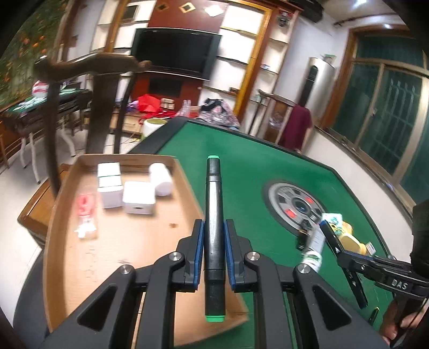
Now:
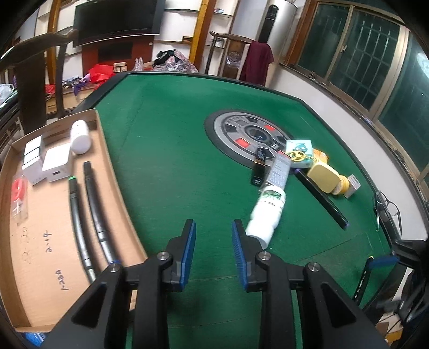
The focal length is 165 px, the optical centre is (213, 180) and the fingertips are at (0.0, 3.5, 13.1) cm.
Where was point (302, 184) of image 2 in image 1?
[331, 250]
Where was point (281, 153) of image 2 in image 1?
[318, 225]
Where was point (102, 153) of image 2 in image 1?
[182, 203]
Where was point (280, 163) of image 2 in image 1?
[318, 233]
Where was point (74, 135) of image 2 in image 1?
[159, 179]
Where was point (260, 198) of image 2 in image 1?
[304, 260]
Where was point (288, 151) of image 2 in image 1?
[324, 223]
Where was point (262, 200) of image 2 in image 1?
[306, 261]
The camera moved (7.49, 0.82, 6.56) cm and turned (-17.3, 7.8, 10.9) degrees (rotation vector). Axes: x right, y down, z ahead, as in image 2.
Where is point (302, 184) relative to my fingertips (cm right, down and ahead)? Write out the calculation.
Same point in image 1: (331, 250)
Lens distortion: too large to triangulate
Depth ~ 27.1 cm
Right of the camera ~ 16.2 cm
Down from the camera ~ 0.7 cm
From the fingertips = (right, down, depth) - fingertips = (16.2, 0.7, 27.1) - (0.0, 3.5, 13.1) = (16.2, -2.8, 14.0) cm
If I closed now, would that point be between the fingertips? no
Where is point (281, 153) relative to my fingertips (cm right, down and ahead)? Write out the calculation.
Same point in image 1: (318, 225)
Lens distortion: too large to triangulate
Depth ~ 26.5 cm
Right of the camera ~ 11.6 cm
Down from the camera ~ -4.6 cm
From the fingertips = (right, down, depth) - fingertips = (11.6, -4.6, 26.5) - (0.0, 3.5, 13.1) = (11.6, -8.1, 13.4) cm
If I closed now, would that point be between the fingertips? no
